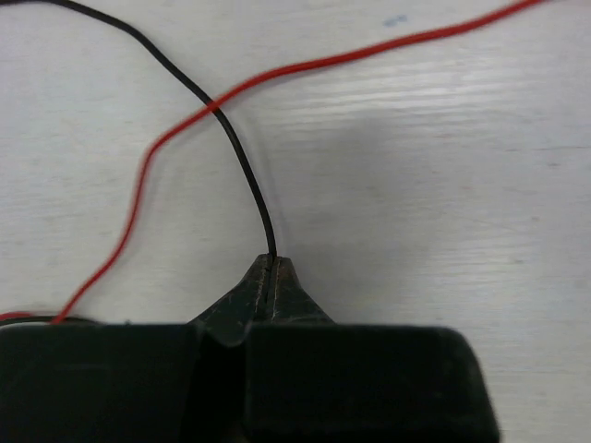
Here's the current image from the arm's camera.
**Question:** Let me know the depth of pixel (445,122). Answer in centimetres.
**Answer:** 13 centimetres

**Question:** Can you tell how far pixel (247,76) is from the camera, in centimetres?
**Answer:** 14 centimetres

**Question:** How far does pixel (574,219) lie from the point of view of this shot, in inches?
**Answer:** 5 inches

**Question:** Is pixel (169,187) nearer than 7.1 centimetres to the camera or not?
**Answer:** no

